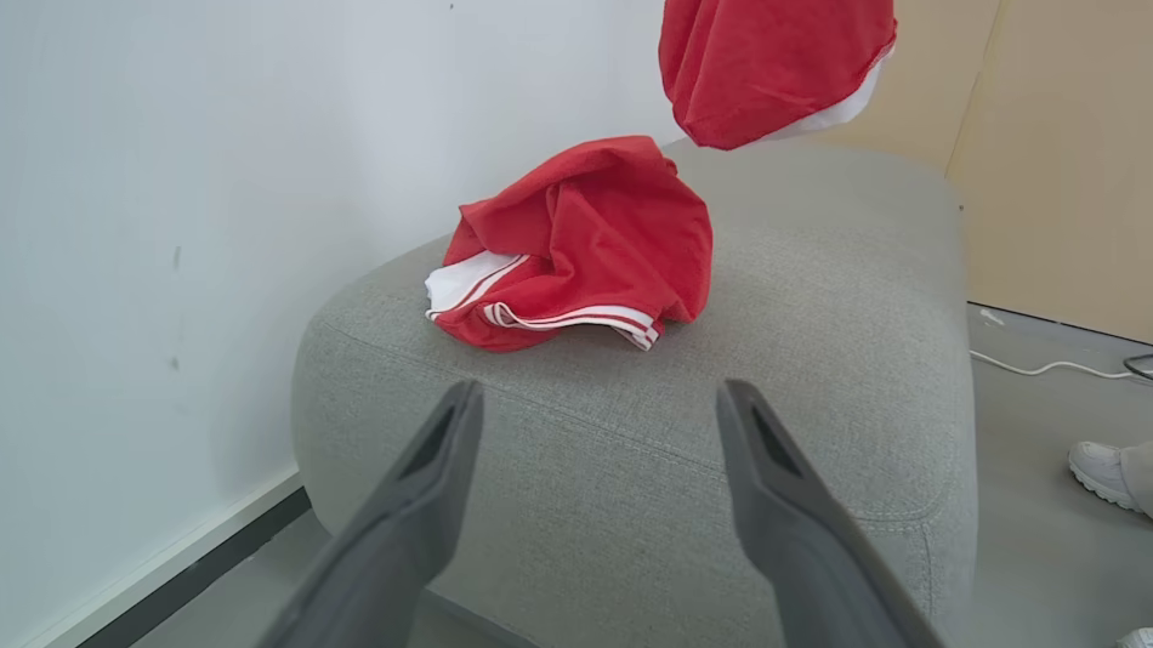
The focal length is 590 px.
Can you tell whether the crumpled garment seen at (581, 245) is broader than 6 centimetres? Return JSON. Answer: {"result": true}
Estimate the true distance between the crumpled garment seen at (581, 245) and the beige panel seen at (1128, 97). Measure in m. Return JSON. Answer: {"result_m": 1.418}
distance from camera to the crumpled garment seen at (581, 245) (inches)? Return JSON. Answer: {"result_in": 16.5}
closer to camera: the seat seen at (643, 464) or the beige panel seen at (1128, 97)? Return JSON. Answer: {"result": "seat"}
